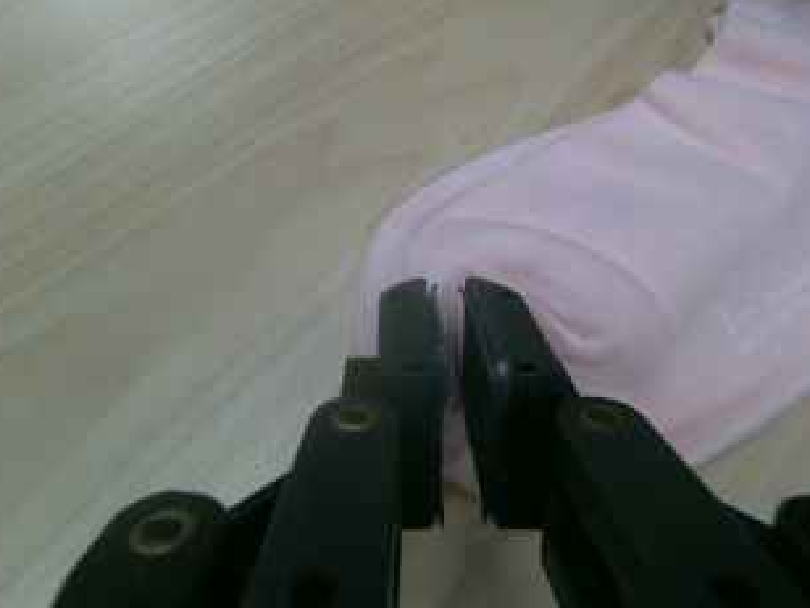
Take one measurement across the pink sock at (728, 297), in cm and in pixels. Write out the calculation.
Physical span ~ 7.9 cm
Edge pixels: (607, 114), (796, 399)
Span in the image = sqrt((796 - 607)**2 + (399 - 114)**2) = 342 px
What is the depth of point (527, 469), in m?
0.075
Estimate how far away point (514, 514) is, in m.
0.077
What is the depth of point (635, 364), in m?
0.103
